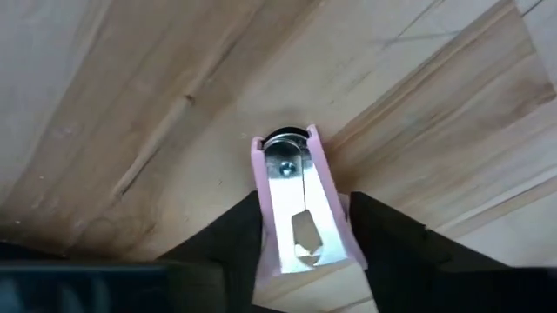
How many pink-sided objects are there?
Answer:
There is one pink-sided object.
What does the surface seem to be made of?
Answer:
The surface seems to be made of wood.
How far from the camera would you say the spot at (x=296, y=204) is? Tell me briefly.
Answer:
The depth is 9.5 centimeters.
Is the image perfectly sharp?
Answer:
No, the image is somewhat blurry, especially around the dark gripper at the bottom.
